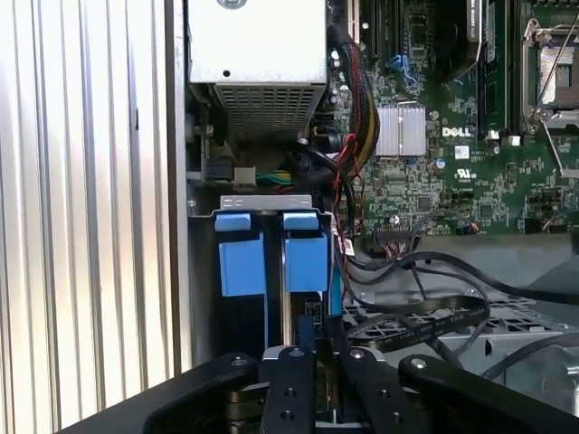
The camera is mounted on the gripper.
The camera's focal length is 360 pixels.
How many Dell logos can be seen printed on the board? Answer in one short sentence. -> There is one Dell logo on the board.
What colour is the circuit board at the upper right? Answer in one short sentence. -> The circuit board is green.
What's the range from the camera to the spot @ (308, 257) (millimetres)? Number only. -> 174
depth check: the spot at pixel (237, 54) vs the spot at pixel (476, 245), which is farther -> spot at pixel (476, 245)
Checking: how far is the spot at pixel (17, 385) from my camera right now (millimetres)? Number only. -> 311
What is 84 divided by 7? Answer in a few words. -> It is 12.
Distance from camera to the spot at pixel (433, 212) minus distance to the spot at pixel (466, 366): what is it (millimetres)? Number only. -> 71
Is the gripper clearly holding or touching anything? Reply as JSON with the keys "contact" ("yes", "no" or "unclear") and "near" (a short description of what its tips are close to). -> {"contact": "unclear", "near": "a dark drive bay inside an open computer case"}
